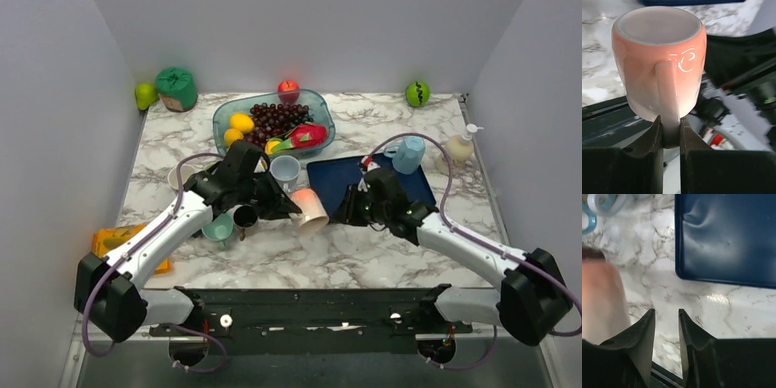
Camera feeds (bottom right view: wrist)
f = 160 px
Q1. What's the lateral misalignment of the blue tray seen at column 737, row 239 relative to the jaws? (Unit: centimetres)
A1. Close to 8.3 cm right.

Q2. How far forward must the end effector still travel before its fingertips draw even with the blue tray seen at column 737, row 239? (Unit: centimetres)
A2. 8.9 cm along the approach axis.

